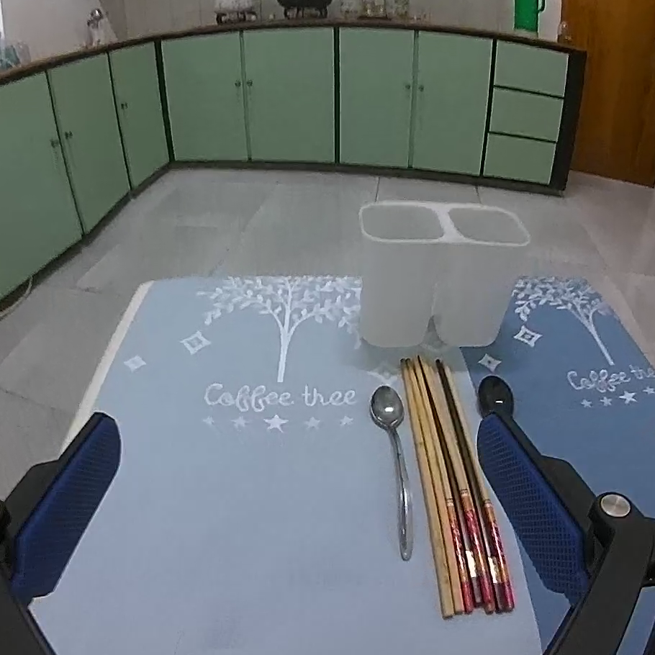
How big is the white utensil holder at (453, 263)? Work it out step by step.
Actual size ≈ 13.3 cm
Edges: (444, 341), (445, 203)
Size in the image = √((445 − 444)² + (341 − 203)²) = 138 px
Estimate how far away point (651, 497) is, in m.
0.246
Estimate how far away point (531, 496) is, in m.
0.078
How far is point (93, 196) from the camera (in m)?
1.692
